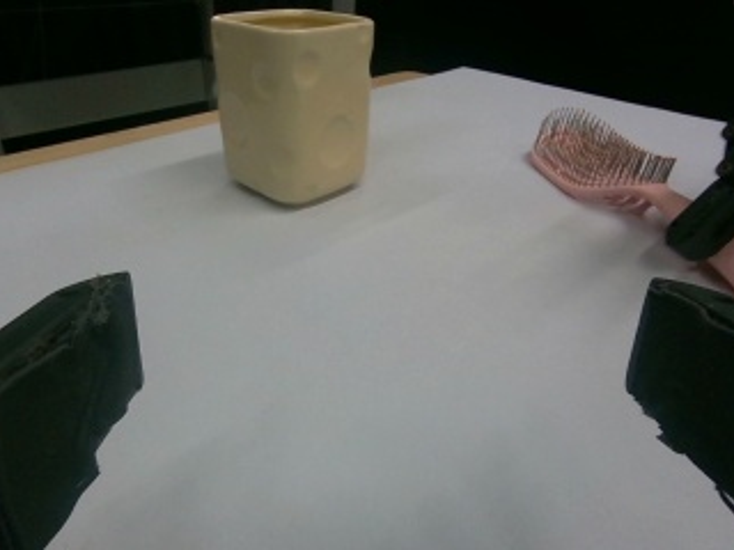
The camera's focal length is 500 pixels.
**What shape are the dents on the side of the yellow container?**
Round.

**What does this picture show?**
A gripper's dark fingers are over a white tabletop with a pale yellow dimpled holder and a pink hairbrush, which another dark gripper seems to be touching.

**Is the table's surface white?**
Yes, it is white.

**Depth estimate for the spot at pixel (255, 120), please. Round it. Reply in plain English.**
The range from the camera to the spot at pixel (255, 120) is 30 centimeters.

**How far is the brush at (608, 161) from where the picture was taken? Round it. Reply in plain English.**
The range from the camera to the brush at (608, 161) is 38 centimeters.

